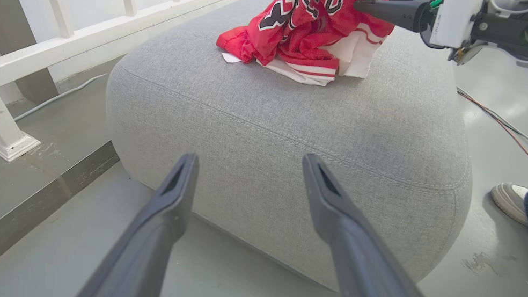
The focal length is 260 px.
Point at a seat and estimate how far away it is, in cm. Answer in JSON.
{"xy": [285, 123], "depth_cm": 31.6}
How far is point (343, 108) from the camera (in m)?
0.321
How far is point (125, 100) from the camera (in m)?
0.393
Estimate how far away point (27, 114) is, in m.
0.665
